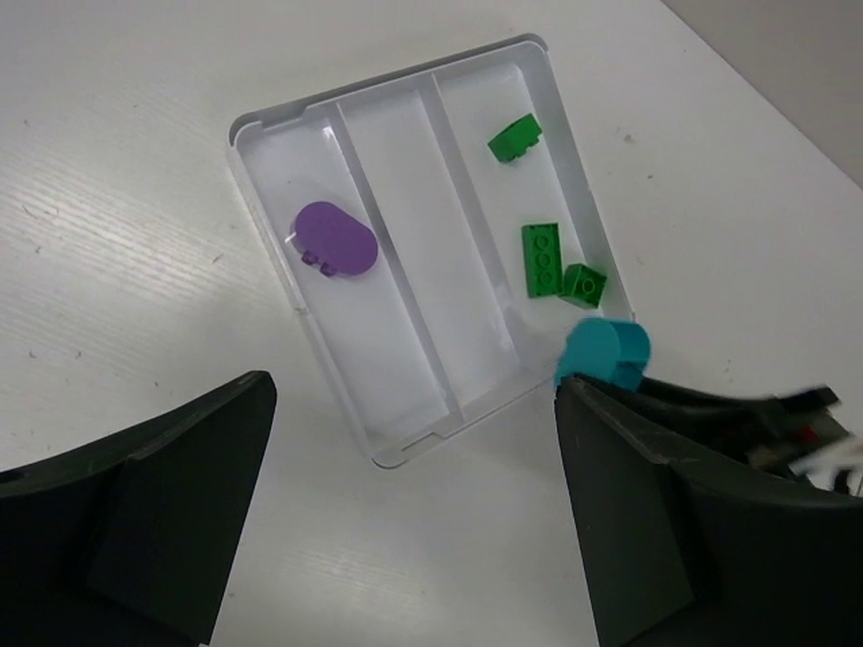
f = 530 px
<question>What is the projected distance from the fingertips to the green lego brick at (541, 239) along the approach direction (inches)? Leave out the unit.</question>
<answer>10.9</answer>
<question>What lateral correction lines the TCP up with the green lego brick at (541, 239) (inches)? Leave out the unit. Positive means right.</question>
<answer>4.0</answer>
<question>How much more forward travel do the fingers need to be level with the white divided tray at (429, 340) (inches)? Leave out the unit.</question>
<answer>7.4</answer>
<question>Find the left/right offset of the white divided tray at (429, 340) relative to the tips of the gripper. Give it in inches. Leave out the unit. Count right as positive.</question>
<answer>0.1</answer>
